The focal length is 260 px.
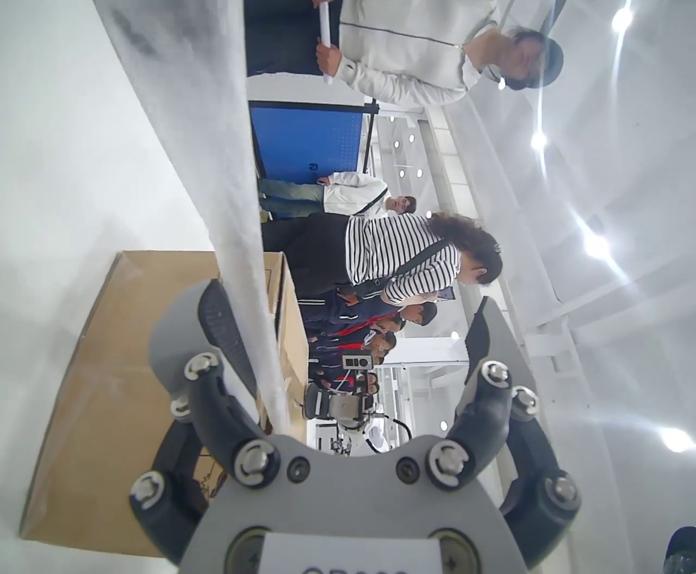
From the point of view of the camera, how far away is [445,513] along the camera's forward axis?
0.166 feet

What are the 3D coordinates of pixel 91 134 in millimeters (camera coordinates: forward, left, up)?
(207, 229, 133)

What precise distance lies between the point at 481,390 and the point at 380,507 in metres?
0.043

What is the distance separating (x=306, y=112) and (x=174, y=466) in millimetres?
2494

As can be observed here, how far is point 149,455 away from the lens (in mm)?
168

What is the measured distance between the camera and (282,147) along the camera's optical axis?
2304 mm

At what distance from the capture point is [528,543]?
52mm

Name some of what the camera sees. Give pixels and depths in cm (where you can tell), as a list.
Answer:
- tape strip [218, 162]
- box [137, 353]: 20.0 cm

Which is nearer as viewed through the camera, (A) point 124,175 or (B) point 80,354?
(B) point 80,354

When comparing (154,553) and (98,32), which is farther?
(98,32)

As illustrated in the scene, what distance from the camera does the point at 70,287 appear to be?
19.6cm

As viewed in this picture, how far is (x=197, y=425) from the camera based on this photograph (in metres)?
0.066

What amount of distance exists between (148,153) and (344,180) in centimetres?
247.2

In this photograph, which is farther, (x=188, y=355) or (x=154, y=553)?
(x=154, y=553)

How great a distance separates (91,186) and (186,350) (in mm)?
246

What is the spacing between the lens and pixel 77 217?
200 millimetres

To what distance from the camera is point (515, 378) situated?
8.3 cm

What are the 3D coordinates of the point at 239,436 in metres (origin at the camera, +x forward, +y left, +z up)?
(0.065, 0.029, -0.038)
